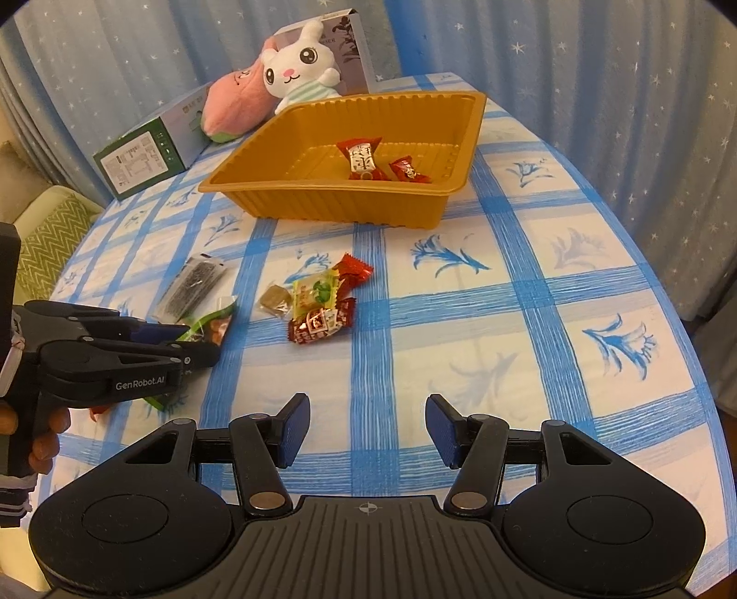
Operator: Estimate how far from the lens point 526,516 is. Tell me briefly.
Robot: Somewhere near 0.049 meters.
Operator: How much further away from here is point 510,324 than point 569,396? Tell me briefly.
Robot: 0.040 meters farther.
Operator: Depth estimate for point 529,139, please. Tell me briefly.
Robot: It's 0.358 meters away.
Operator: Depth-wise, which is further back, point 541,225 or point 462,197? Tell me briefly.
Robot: The farther one is point 462,197.
